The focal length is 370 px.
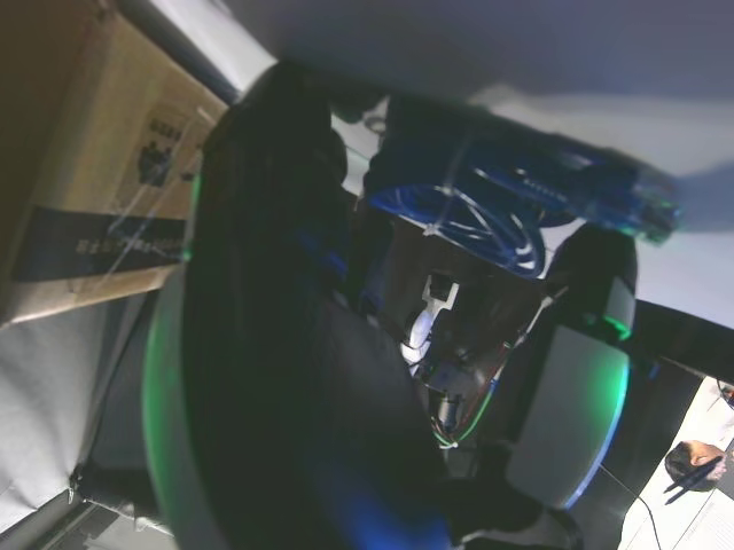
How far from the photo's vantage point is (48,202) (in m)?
0.119

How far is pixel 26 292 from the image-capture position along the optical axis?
128 millimetres

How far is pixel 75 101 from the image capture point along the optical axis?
111mm

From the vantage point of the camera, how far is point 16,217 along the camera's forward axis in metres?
0.115

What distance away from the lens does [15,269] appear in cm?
12.1
